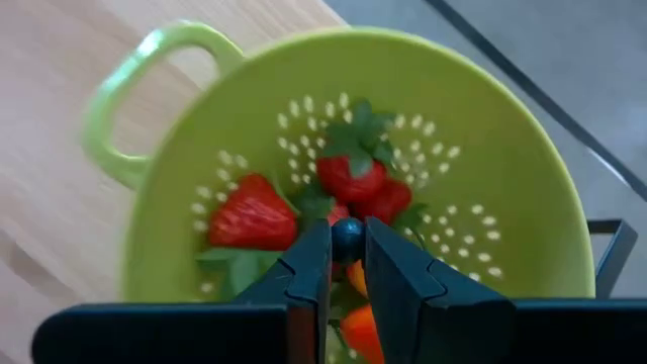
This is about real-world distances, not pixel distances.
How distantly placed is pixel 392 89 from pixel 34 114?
0.164 m

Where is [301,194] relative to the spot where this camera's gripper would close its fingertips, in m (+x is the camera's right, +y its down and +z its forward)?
(-0.019, -0.012, 0.037)

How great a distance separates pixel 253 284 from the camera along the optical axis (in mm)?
66

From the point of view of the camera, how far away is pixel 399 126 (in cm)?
14.9

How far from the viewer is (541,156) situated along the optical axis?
122 millimetres

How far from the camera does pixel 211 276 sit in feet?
0.392

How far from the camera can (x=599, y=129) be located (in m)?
1.533

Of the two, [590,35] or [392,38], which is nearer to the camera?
[392,38]

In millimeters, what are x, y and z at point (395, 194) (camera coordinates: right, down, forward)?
(34, 6, 150)

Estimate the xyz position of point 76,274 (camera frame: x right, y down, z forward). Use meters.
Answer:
(-0.109, 0.042, 0.145)

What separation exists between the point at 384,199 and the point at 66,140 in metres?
0.150

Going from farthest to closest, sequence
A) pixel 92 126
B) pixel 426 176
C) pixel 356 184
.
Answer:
1. pixel 426 176
2. pixel 356 184
3. pixel 92 126

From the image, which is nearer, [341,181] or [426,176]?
[341,181]

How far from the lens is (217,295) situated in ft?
0.402

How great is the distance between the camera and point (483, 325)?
1.59 inches

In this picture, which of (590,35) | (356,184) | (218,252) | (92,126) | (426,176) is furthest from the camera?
(590,35)

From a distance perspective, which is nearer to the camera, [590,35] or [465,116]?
[465,116]

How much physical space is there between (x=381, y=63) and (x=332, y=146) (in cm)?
3.8

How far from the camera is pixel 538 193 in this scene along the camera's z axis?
12.6 centimetres

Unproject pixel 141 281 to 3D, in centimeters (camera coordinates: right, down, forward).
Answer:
(-5.2, 2.9, 9.5)

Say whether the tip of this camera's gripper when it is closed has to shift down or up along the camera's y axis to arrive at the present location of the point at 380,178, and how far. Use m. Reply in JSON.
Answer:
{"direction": "up", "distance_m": 0.020}

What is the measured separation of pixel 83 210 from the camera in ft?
0.492

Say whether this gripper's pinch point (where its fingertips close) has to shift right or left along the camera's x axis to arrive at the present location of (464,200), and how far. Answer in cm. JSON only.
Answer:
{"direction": "right", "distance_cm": 5.6}

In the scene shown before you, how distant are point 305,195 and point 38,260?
0.121m

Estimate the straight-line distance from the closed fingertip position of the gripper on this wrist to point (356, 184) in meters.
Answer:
0.031

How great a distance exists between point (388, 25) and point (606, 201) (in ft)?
4.066
